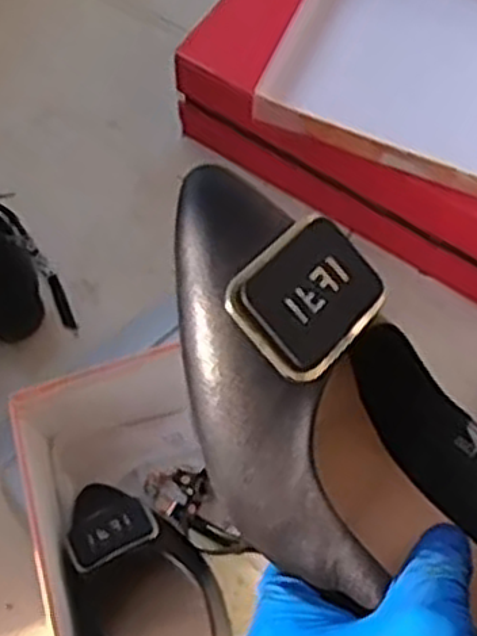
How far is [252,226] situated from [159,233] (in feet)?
1.61

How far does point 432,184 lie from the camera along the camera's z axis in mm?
704

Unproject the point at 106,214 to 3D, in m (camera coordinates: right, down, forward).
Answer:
(-0.116, -0.090, 0.811)

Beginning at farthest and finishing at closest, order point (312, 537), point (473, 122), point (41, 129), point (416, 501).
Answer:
point (41, 129) > point (473, 122) > point (416, 501) > point (312, 537)

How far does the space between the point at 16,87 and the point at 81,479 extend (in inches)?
17.09

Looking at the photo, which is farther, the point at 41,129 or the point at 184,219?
the point at 41,129

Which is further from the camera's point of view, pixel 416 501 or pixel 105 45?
pixel 105 45

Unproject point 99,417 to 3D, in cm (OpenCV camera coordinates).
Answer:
(-9.5, 6.8, 62.5)

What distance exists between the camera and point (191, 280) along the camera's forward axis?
11.94 inches

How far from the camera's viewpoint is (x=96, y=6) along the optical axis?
3.056ft

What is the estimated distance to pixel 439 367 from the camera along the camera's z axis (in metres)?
0.73

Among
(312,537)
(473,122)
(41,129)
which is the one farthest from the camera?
(41,129)

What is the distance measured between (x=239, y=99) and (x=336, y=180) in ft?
0.33

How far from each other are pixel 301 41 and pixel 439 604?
0.58 meters

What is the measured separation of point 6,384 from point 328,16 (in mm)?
396

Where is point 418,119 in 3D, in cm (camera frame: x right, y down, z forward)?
(14.2, -15.6, 75.7)

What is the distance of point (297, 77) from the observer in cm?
75.6

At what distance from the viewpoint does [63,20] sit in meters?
0.92

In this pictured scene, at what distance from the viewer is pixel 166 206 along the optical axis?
806mm

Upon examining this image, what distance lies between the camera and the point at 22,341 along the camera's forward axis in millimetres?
767

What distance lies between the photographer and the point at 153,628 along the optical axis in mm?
554

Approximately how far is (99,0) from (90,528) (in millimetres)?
575

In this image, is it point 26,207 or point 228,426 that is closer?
point 228,426
